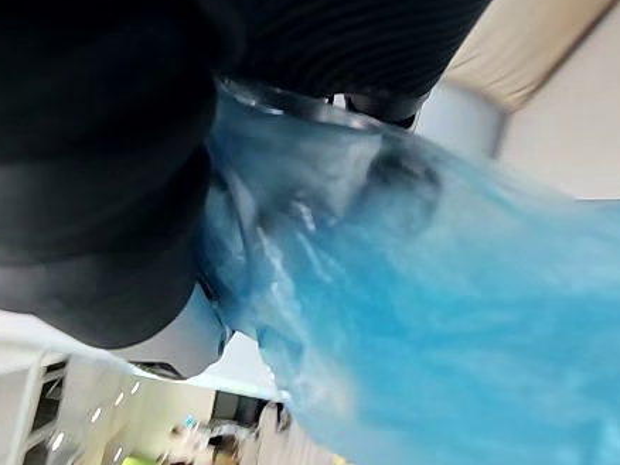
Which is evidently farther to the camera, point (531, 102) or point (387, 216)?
point (531, 102)

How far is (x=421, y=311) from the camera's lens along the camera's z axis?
0.102 m

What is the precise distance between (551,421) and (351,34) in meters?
0.085

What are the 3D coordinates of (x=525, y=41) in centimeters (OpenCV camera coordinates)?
(33.9, -30.5, 75.1)

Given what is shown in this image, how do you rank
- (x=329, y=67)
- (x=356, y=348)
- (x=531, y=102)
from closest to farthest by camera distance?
(x=329, y=67), (x=356, y=348), (x=531, y=102)

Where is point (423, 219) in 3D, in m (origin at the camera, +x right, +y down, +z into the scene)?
(0.026, -0.003, 0.103)

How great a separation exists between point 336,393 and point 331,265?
3.0cm

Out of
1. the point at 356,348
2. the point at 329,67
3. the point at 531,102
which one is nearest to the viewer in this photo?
the point at 329,67

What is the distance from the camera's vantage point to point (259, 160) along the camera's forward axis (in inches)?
4.01

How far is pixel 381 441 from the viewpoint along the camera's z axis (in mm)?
101

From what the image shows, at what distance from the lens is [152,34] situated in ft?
0.149

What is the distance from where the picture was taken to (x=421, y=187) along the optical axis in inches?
4.04

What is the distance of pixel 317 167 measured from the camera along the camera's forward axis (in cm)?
10.3

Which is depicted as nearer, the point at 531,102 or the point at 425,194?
the point at 425,194

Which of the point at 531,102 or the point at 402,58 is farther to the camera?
the point at 531,102

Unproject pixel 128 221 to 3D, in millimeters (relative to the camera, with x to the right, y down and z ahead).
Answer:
(-30, -2, 67)

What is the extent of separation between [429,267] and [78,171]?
0.255 ft

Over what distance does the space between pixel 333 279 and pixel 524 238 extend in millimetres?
46

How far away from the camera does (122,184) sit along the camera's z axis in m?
0.059

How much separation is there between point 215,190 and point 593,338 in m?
0.088

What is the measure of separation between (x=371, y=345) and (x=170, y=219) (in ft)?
0.179

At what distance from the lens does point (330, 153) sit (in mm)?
103

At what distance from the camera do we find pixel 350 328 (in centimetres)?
10.1
